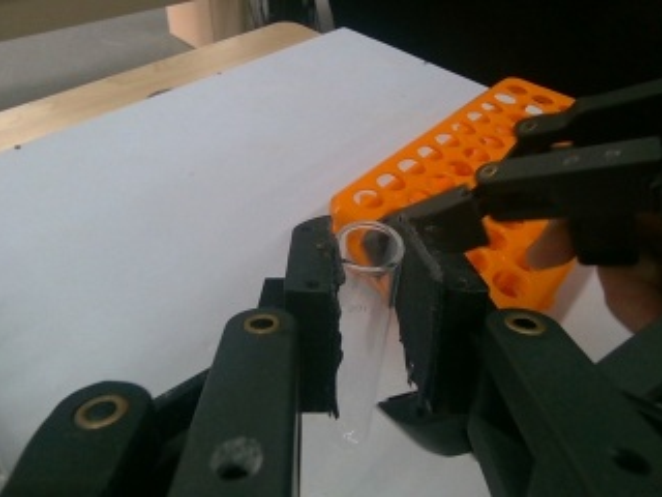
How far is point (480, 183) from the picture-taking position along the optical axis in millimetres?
141

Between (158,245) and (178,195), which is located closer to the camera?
(158,245)

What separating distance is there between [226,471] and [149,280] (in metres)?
0.240

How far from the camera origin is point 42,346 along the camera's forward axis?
9.11 inches

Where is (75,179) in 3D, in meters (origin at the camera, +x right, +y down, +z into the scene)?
(-0.189, -0.051, 0.325)

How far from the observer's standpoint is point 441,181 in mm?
283

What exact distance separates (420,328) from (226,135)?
1.082 feet

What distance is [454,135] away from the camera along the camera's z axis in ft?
1.038

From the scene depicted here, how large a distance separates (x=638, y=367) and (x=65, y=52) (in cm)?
236.5

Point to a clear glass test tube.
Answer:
(365, 311)

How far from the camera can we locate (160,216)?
0.306 metres

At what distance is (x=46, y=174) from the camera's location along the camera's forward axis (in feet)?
1.070

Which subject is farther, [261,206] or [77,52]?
[77,52]

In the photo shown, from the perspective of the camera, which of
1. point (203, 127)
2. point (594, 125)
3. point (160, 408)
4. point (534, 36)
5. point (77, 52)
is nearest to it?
point (160, 408)

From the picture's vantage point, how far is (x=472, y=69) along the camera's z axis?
109.5cm

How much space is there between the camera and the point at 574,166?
0.124m

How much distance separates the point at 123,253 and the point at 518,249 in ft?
0.770

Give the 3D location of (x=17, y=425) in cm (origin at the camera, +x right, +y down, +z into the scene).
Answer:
(-14.6, 8.2, 20.3)
